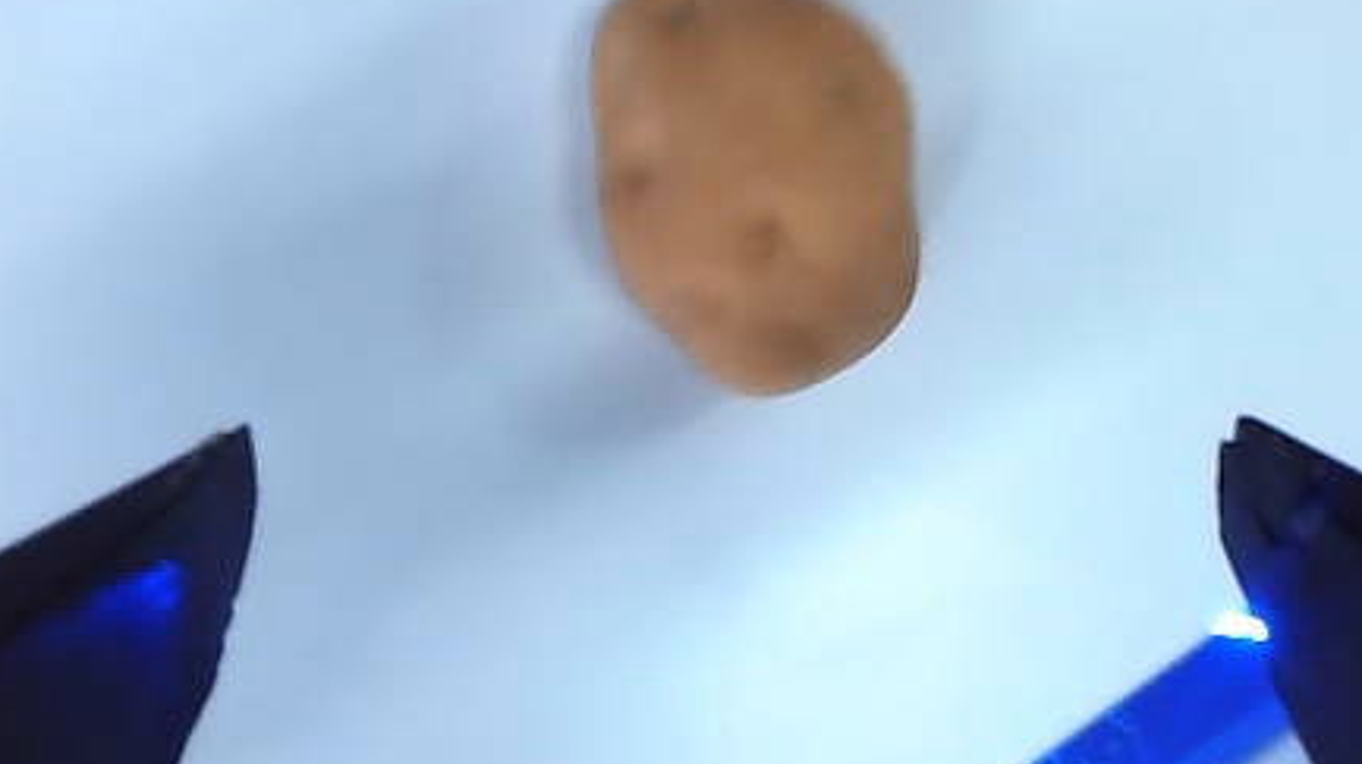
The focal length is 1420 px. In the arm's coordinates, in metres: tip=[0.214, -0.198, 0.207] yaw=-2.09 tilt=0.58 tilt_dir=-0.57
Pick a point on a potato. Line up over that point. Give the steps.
Potato: at (753, 168)
Where the gripper would land: (717, 492)
Gap right in the image: about 0.005 m
Gap up in the image: about 0.057 m
Image right, in the arm's axes = (cos(yaw), sin(yaw)) = (cos(-2.09), sin(-2.09)) = (-0.496, -0.868)
Image up, in the arm's axes = (-sin(yaw), cos(yaw)) = (0.868, -0.496)
Move = gap right * image right + gap up * image up = 0.005 * (-0.496, -0.868) + 0.057 * (0.868, -0.496) = (0.047, -0.033) m
Target = tip + move = (0.214, -0.198) + (0.047, -0.033) = (0.261, -0.231) m
Length of the move = sqrt(0.047^2 + (-0.033)^2) = 0.057 m
Lined up to begin with (within 0.02 m)? 0.057 >= 0.02, so no
